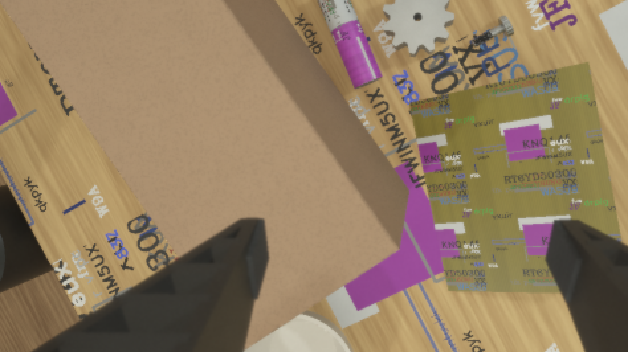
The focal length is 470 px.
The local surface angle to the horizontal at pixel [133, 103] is 0°.
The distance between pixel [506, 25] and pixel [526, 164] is 4 inches.
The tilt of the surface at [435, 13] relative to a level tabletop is 0°.
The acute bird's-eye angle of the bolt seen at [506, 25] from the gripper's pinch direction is 28°.
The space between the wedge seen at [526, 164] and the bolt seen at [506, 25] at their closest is 1 inch.
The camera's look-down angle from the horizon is 74°.
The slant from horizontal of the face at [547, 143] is 24°.
